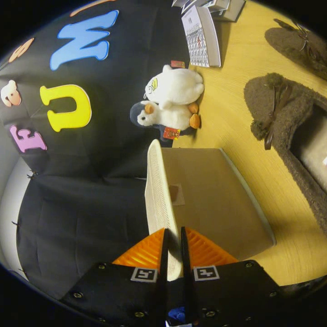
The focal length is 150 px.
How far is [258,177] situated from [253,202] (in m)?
0.057

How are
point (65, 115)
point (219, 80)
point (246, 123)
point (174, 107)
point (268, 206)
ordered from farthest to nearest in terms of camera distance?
point (65, 115)
point (174, 107)
point (219, 80)
point (246, 123)
point (268, 206)

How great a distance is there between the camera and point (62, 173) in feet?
3.592

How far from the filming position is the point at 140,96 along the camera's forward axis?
64.6 centimetres

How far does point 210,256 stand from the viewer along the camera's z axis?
8.3 centimetres

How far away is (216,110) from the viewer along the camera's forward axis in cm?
36.3

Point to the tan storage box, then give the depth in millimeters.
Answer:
(214,200), 208 millimeters

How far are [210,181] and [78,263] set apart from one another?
38.10 inches

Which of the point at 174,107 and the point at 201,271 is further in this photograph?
the point at 174,107

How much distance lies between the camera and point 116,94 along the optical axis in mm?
616

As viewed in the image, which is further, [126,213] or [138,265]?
[126,213]

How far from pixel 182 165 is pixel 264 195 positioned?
165 mm

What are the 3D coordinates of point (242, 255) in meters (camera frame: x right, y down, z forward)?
(0.104, 0.143, 0.142)

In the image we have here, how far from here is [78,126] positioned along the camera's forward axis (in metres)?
0.747

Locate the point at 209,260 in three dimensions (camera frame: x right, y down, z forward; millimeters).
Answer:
(31, 77, 79)

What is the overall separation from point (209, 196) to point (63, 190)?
3.850 ft

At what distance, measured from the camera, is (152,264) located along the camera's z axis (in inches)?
3.09

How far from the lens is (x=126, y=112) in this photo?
2.356 feet
